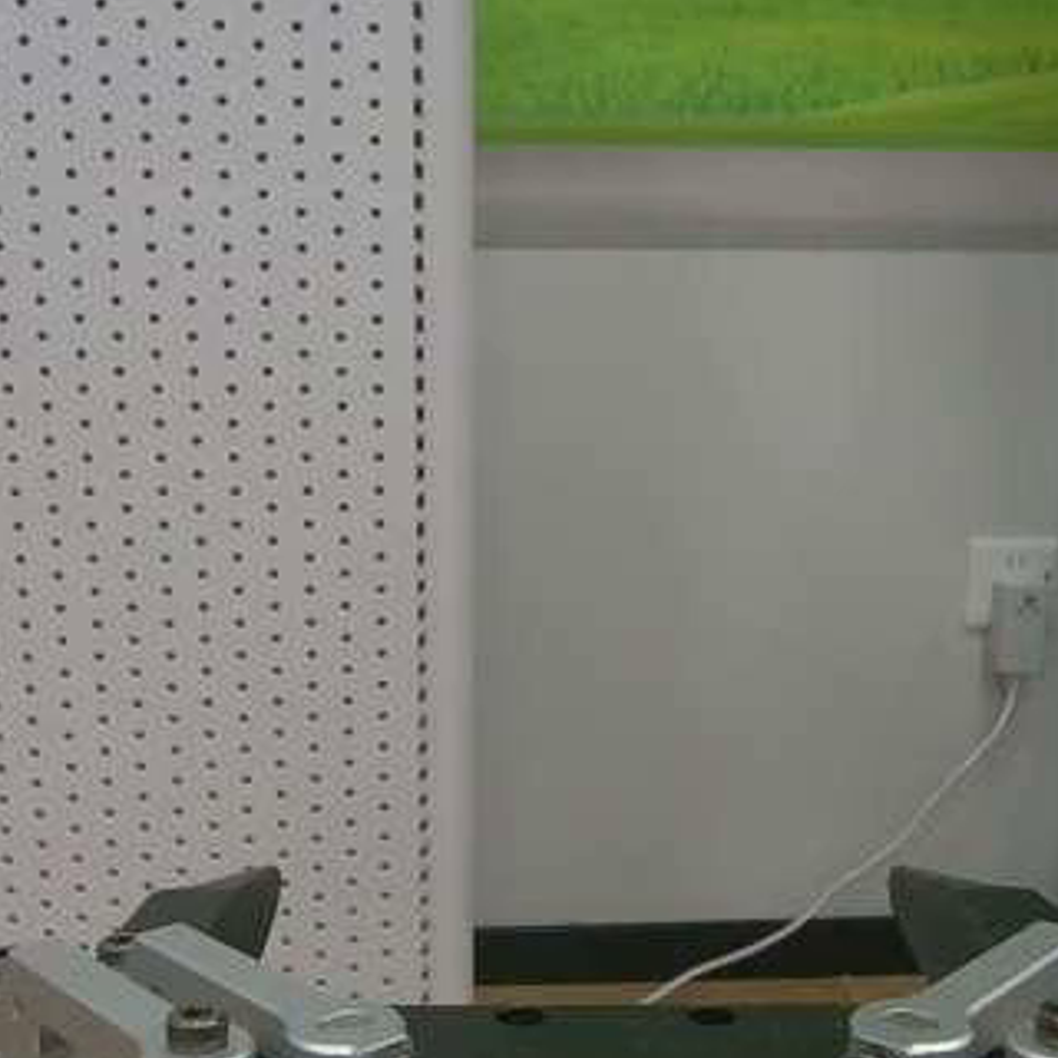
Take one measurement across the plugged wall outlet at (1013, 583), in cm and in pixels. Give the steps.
True size ≈ 7.9 cm
Edges: (970, 583), (1056, 583)
Apparent size = 1056 − 970 = 86 px
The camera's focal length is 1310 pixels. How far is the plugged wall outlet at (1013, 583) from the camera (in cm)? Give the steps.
Depth = focal length × true size ÷ apparent size = 1310 × 7.9 ÷ 86 = 120.3 cm
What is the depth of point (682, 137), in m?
1.094
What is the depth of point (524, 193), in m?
1.094
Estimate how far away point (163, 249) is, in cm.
58.8
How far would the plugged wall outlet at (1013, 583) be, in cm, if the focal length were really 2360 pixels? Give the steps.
Depth = focal length × true size ÷ apparent size = 2360 × 7.9 ÷ 86 = 216.8 cm
